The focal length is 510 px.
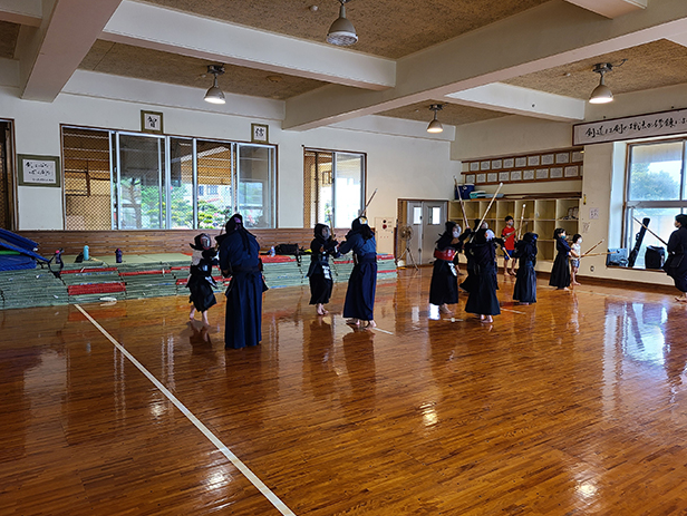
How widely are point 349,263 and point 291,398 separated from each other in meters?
7.14

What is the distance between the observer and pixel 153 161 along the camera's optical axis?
9.84 m

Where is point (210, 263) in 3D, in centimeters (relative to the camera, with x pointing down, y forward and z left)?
(7, 627, 164)

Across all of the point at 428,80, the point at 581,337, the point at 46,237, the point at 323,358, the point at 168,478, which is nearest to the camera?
the point at 168,478

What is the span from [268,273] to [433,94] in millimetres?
4426

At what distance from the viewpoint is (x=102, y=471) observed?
9.24ft

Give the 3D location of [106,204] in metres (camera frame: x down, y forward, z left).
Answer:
(-0.99, 9.46, 4.40)

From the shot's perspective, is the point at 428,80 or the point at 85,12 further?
the point at 428,80

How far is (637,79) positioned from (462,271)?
5.35m

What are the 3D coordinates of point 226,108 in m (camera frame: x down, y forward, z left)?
(-3.03, 10.32, 2.36)

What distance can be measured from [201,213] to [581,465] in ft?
29.1

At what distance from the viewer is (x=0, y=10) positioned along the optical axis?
495cm

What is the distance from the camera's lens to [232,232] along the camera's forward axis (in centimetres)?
537

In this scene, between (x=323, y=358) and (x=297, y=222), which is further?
(x=297, y=222)

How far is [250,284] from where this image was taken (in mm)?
5365

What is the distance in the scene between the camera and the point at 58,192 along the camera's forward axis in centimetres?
896

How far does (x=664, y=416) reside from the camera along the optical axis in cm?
366

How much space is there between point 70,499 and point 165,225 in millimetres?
8007

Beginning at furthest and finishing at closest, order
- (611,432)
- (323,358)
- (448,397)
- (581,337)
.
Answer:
(581,337), (323,358), (448,397), (611,432)

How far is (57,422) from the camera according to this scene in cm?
347

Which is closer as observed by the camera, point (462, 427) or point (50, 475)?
point (50, 475)

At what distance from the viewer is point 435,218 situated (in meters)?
13.9

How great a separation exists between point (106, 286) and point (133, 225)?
199cm
